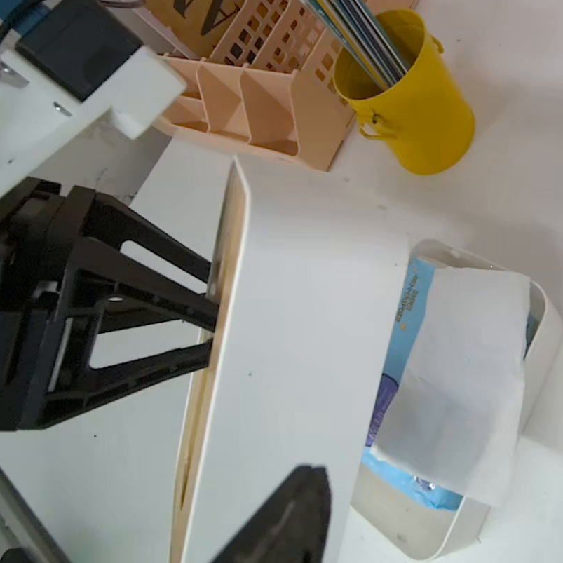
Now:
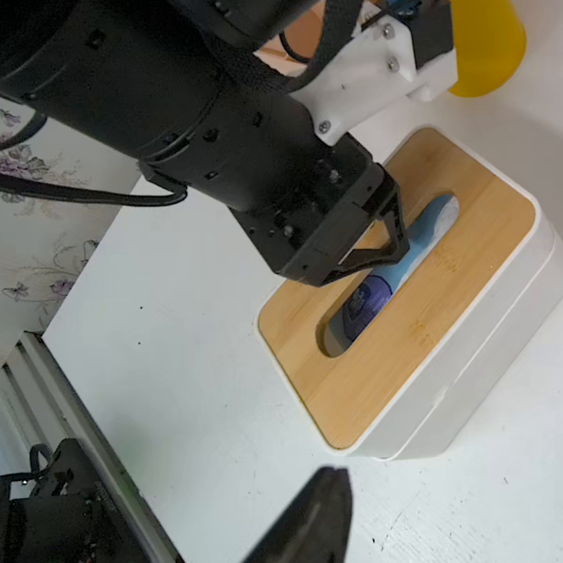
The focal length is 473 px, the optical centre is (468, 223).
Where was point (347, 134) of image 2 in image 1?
moved
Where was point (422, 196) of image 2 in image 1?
moved
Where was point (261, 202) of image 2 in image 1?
moved
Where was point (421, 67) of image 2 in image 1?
moved
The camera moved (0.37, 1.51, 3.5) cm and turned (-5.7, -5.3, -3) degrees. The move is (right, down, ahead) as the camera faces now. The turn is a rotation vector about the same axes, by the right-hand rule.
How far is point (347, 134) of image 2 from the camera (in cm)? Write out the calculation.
Same point in image 1: it moved, so can't triangulate
Depth by eye ≈ 23.4 cm
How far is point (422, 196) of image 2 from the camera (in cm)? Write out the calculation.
Same point in image 1: it moved, so can't triangulate
Depth by eye ≈ 29.9 cm
